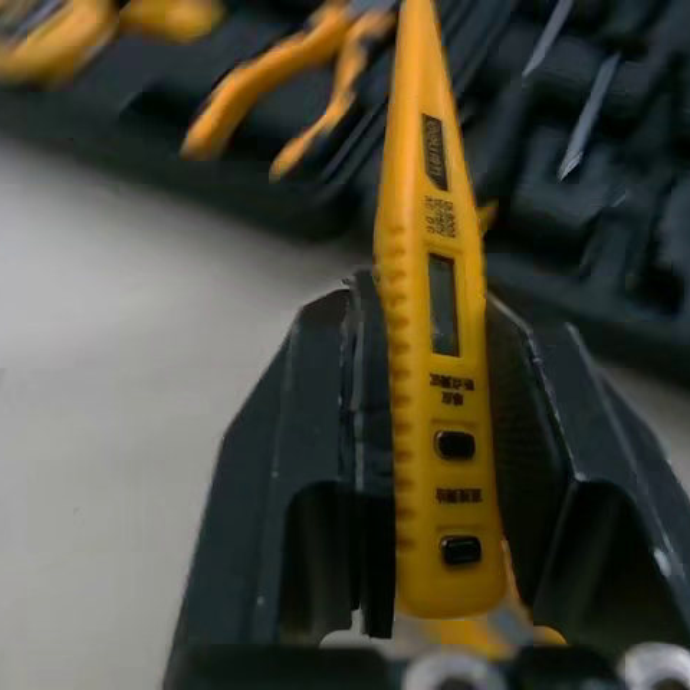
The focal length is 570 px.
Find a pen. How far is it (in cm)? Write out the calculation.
Location: (424, 315)
Endpoints: (383, 312), (487, 305)
Span in the image = √((487 - 383)² + (312 - 305)²) = 104 px
Real span ≈ 1.6 cm
Distance from the camera = focal length · real span / span in the image = 570 · 1.6 / 104 = 8.8 cm
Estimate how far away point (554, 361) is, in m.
0.068
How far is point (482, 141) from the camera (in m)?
0.208
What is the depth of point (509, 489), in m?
0.071
